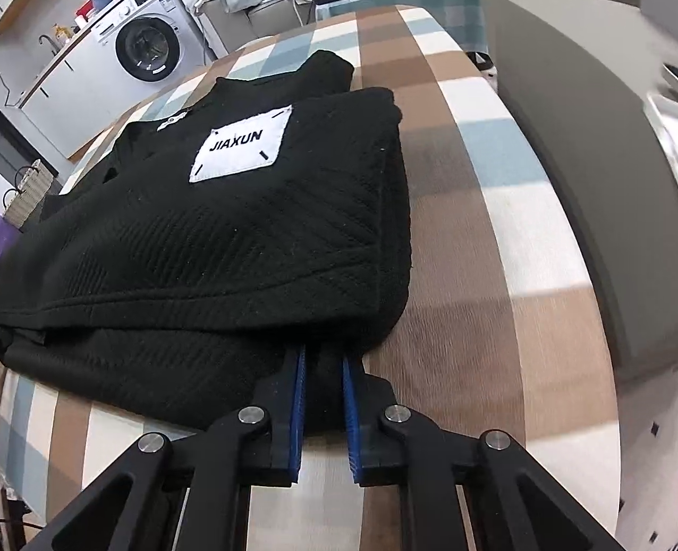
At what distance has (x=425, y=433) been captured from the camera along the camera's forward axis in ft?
0.236

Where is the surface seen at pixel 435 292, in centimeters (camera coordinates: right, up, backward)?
(4.5, -0.8, -14.7)

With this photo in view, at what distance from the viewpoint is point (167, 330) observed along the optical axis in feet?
0.455

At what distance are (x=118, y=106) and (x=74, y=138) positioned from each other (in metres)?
0.738

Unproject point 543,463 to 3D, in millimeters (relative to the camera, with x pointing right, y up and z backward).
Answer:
(83, -75, -95)

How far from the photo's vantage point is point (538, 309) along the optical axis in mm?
127

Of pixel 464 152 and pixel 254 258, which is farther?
pixel 464 152

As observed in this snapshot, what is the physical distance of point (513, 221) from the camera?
0.151 metres

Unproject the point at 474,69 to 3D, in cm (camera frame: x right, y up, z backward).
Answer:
(12.4, 18.2, -23.0)

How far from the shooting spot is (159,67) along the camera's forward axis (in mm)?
1604

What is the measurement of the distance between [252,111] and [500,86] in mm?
313

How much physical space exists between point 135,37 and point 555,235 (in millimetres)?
2477

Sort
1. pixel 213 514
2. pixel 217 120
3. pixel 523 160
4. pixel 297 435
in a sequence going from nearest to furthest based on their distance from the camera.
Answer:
pixel 213 514 < pixel 297 435 < pixel 523 160 < pixel 217 120

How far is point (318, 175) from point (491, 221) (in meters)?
0.095

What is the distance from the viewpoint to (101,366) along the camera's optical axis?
0.489 feet

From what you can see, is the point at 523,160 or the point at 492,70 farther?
the point at 492,70

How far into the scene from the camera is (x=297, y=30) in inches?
16.89

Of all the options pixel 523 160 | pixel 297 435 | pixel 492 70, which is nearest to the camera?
pixel 297 435

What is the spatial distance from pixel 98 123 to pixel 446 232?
307.9 cm

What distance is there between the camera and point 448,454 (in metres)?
0.065

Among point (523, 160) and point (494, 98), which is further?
point (494, 98)

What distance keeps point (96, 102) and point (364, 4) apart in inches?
92.65

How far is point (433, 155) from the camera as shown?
0.190 m
